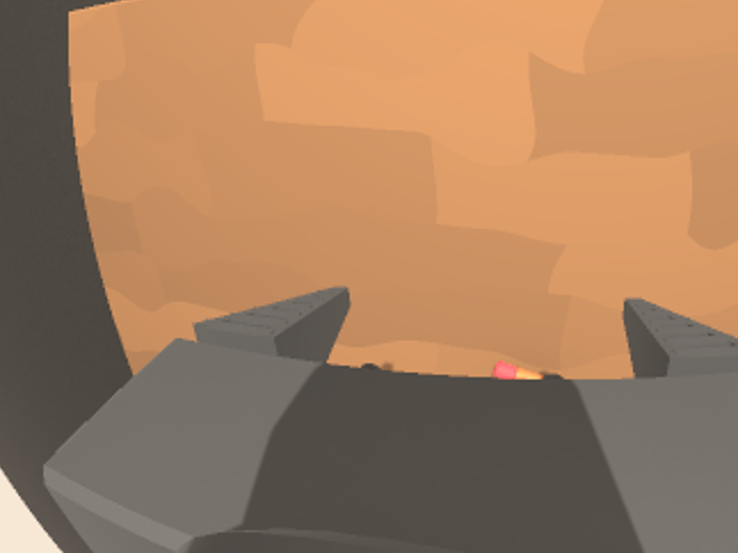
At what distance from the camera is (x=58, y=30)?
4.571 feet

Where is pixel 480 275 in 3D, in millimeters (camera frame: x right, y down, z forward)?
(59, 0, 255)

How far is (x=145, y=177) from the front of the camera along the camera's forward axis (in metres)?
0.30

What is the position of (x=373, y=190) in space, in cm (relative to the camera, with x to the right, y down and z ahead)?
(0.2, -4.4, 25.2)

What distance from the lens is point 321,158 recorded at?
0.25 m

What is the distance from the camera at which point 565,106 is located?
203mm

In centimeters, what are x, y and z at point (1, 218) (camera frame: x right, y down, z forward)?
(-178.4, -15.8, 192.0)

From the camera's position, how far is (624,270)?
0.23 meters

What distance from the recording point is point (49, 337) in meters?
2.14

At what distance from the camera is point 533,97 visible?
0.21 metres

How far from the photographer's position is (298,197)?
26.7 centimetres

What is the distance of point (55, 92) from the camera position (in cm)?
149.9
